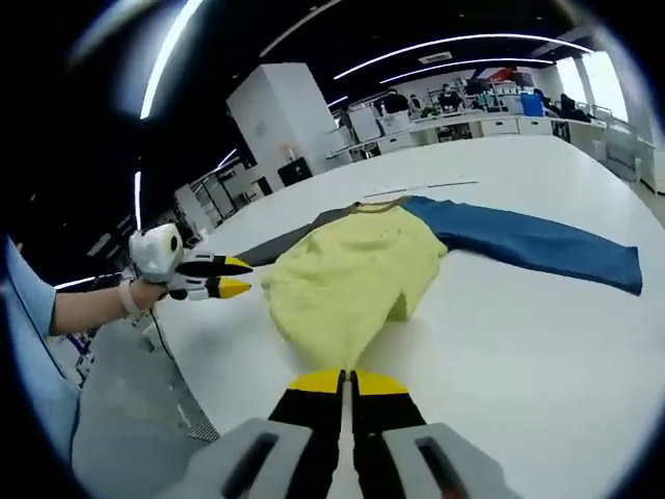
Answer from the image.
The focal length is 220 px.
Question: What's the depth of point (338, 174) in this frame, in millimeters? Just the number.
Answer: 1043

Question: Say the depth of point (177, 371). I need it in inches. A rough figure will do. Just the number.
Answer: 11

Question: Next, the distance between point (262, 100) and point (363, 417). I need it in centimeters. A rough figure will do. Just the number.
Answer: 342

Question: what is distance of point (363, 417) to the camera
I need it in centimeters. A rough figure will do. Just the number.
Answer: 6

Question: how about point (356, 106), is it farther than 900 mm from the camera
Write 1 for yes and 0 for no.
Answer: 1

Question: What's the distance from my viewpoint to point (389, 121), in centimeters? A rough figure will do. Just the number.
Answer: 196

